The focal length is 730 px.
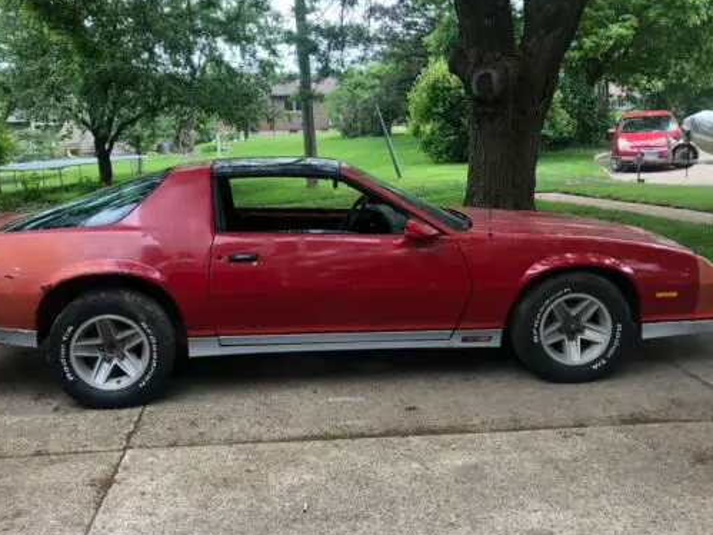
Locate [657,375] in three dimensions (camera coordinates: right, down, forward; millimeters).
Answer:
(1878, 672, 4665)

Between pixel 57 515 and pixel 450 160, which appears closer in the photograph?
pixel 57 515

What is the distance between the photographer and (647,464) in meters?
3.45

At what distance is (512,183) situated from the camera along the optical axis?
7.85 meters

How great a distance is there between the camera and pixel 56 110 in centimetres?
2117

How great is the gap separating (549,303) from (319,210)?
6.09ft

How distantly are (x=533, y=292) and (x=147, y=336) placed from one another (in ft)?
7.46

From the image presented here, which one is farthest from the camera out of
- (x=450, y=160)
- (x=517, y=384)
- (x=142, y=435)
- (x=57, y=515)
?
(x=450, y=160)

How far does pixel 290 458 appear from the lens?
353 cm

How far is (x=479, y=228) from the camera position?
455 cm

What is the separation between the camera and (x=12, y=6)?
11.3 m

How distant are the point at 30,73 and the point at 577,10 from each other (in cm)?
1695

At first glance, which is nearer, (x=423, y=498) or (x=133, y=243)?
(x=423, y=498)

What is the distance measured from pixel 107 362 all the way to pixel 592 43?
26.0m

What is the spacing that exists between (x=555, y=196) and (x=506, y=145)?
23.5 feet

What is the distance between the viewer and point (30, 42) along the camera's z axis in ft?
58.9

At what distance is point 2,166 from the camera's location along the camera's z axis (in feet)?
72.7

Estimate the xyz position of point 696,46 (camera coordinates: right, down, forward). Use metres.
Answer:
(13.18, -8.57, 28.87)

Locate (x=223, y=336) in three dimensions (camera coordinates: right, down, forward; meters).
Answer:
(-0.78, 0.41, 4.26)

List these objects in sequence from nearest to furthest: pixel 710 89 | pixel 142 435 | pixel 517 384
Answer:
pixel 142 435
pixel 517 384
pixel 710 89

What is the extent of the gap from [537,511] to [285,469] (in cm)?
114

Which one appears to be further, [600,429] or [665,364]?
[665,364]

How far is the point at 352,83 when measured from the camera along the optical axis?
107 feet
